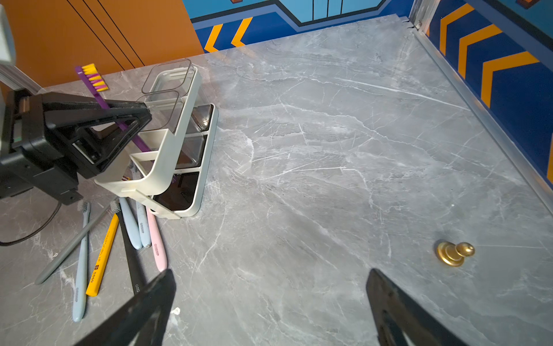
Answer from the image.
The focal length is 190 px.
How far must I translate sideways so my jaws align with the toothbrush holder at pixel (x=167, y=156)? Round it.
left: 13 cm
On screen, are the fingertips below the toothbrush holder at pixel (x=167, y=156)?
yes
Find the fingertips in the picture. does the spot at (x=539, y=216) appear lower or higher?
higher
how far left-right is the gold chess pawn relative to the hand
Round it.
right: 20 cm
